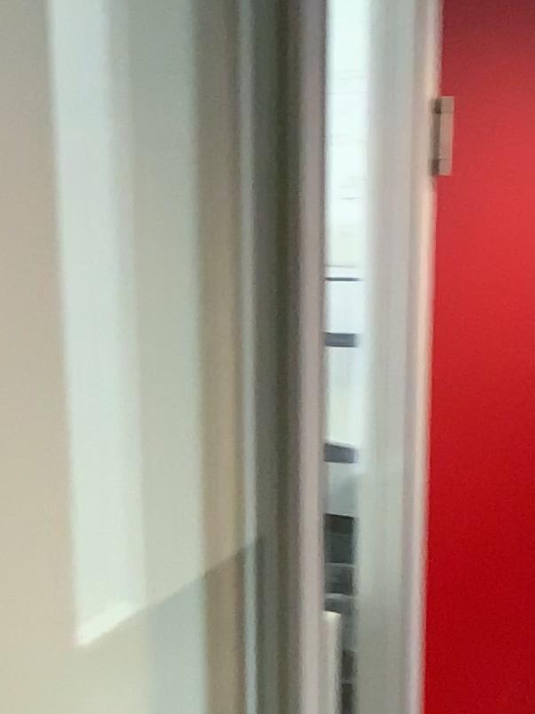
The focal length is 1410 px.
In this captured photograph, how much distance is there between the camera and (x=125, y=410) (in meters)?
1.58

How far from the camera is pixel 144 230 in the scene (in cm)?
159

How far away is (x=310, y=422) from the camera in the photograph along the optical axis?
1.73 m

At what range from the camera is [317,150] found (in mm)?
1718

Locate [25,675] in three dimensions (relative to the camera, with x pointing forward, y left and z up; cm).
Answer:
(145, 25, -33)

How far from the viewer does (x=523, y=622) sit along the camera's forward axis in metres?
3.10

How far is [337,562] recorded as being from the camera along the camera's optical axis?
210 cm

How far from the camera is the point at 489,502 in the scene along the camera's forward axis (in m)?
2.83

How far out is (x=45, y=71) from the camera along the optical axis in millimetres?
1409

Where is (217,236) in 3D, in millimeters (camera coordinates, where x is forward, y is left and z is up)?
(1732, 61, 145)

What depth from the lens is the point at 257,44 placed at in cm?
172
